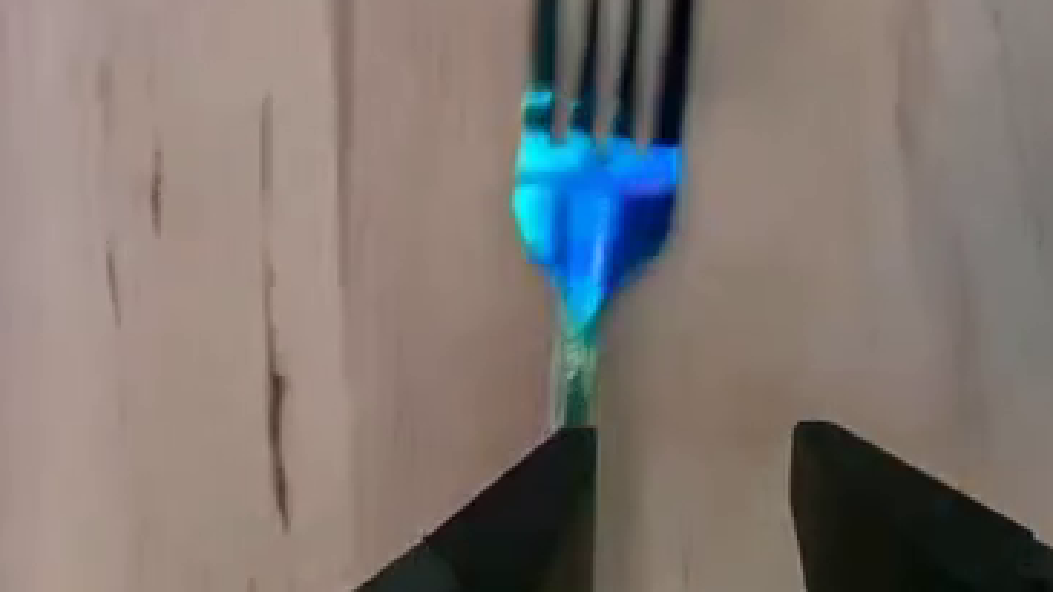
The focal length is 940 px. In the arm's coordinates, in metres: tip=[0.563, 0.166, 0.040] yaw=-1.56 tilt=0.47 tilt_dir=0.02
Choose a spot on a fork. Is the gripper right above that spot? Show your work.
Fork: pixel (596, 182)
Spot straight below the gripper: (689, 460)
Offset right in the picture ≈ -0.014 m
Offset up in the picture ≈ 0.041 m
Picture right, in the arm's axes = (cos(yaw), sin(yaw)) = (cos(-1.56), sin(-1.56)) = (0.011, -1.000)
Picture up, in the arm's axes = (-sin(yaw), cos(yaw)) = (1.000, 0.011)
Move = offset right × picture right + offset up × picture up = -0.014 × (0.011, -1.000) + 0.041 × (1.000, 0.011) = (0.041, 0.014) m
New position = tip + move = (0.563, 0.166) + (0.041, 0.014) = (0.604, 0.180) m
Length of the move = √(0.041² + 0.014²) = 0.043 m
Lined up (within 0.02 m)? 0.043 ≥ 0.02, so no
